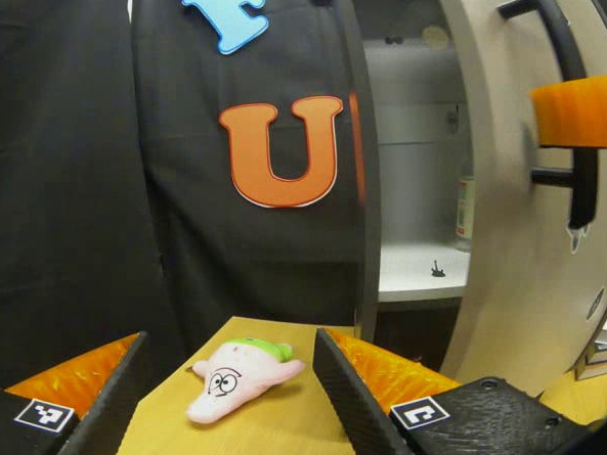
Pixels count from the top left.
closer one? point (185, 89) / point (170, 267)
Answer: Point (185, 89)
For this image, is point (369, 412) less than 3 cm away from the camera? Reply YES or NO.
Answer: NO
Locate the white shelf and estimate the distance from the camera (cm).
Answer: (418, 272), 34.3 cm
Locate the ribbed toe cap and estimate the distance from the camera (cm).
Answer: The camera can't see the ribbed toe cap from here.
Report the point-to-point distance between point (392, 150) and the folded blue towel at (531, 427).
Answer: I can't spot any folded blue towel.
